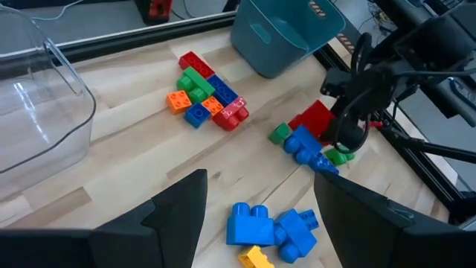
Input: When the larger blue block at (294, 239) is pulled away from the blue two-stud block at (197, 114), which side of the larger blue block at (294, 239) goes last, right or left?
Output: Left.
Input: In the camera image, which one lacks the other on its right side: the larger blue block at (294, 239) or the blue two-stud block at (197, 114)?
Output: The larger blue block.
